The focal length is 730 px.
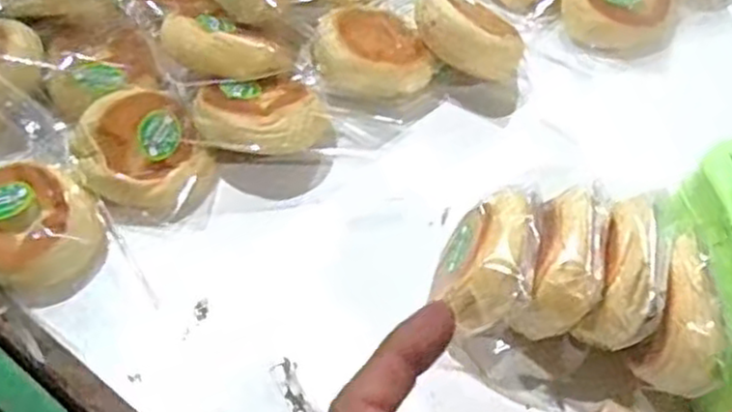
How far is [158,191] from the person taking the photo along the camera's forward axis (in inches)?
20.59

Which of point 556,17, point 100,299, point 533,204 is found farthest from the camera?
point 556,17

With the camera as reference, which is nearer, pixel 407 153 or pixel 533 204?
pixel 533 204

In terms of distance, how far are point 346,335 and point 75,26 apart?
1.070 feet

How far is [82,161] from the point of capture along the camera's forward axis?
20.30 inches

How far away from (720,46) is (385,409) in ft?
1.811

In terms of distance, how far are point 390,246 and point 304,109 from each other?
0.384 feet

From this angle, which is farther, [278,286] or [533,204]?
[278,286]

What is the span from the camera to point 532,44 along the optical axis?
2.060 ft

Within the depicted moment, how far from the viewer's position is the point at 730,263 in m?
0.404

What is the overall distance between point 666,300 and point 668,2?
1.109 feet

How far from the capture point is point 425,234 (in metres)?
0.526

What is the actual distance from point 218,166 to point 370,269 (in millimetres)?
142

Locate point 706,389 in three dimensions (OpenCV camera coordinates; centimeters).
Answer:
(19.1, 10.3, 40.5)

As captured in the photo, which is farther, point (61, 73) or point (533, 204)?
point (61, 73)

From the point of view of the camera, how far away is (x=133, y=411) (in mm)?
448

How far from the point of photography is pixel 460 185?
54.2 centimetres

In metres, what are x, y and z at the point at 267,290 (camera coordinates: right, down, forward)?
(-0.067, 0.058, 0.500)

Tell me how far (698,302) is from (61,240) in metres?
0.398

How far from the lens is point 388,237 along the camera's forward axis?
0.523 metres

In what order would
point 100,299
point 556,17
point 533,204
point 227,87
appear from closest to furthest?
point 533,204 → point 100,299 → point 227,87 → point 556,17

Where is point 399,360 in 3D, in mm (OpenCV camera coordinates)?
(10, 46, 220)

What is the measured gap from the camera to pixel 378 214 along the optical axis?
53.1cm
